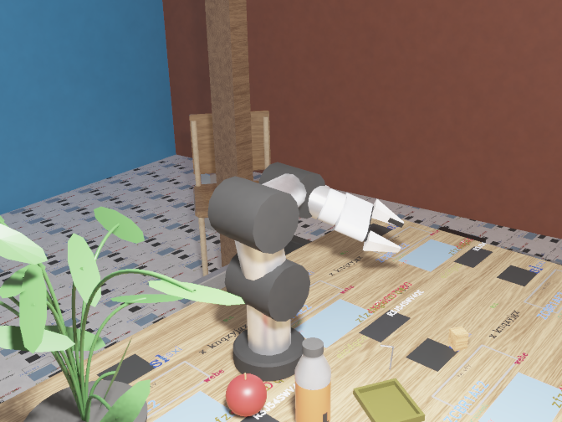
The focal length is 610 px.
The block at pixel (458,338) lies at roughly 41.6 in from the camera.
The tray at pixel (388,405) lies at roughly 36.9 in from the camera.
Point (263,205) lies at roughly 34.3 in from the camera.
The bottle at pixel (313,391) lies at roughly 33.4 in from the camera.
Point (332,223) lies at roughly 48.9 in from the camera.
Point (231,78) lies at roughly 101.0 in from the camera.
